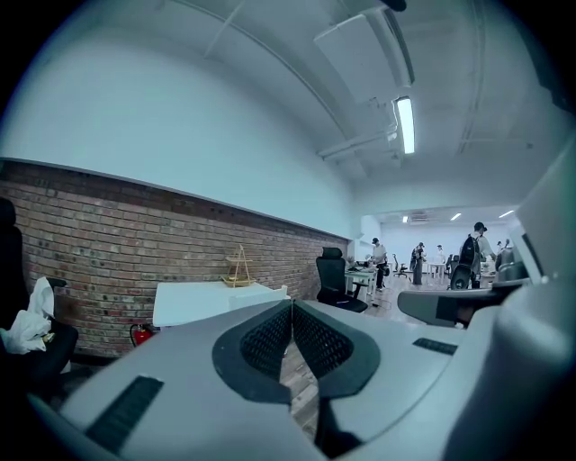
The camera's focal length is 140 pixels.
For this image, determine the depth of the spot at x=284, y=140.
(1) 3.13 metres
(2) 1.60 metres

(2) 1.60 metres

In this picture, how far from the camera is the spot at x=169, y=200?
(1) 0.40 metres
(2) 3.74 metres
(3) 1.77 metres
(4) 0.84 metres

(4) 0.84 metres

How far apart, point to point, are the spot at x=284, y=140 and the spot at x=278, y=270?
(1) 1.69 metres
(2) 1.19 metres
(3) 2.41 metres
(4) 3.44 metres

(1) 1.69 metres

camera to the spot at x=327, y=112 distance pls
(1) 1.64 metres
(2) 0.80 metres

(1) 1.64 metres

What is the depth value of the spot at x=326, y=208?
(1) 1.17 metres
(2) 2.32 metres
(3) 4.60 metres
(4) 9.10 metres

(2) 2.32 metres

